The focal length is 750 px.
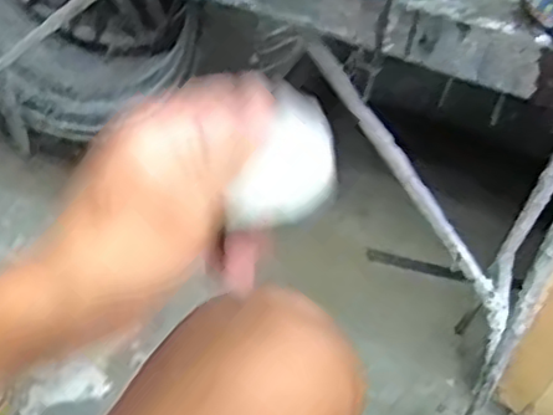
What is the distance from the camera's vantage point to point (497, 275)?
0.821 metres

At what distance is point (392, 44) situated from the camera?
0.575 m

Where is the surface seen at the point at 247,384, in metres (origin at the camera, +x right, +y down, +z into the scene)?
(-0.014, 0.083, 0.348)

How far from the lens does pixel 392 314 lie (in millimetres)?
998

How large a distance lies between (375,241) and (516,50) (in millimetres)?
545

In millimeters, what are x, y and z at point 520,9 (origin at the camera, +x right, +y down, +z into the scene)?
(176, -144, 557)

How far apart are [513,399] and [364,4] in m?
0.545

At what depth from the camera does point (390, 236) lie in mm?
1068

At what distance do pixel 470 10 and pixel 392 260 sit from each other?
0.545 metres

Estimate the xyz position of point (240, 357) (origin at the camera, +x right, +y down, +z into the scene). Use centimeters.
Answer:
(-1.7, 7.2, 35.6)

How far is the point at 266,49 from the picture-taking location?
860mm

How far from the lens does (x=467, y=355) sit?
965 mm

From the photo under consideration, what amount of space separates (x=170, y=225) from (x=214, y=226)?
0.067ft

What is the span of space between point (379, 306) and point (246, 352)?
66.6 cm

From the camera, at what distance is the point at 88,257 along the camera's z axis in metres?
0.288

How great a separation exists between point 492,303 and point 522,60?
0.317m

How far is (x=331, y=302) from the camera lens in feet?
3.307

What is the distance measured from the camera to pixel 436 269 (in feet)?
3.423
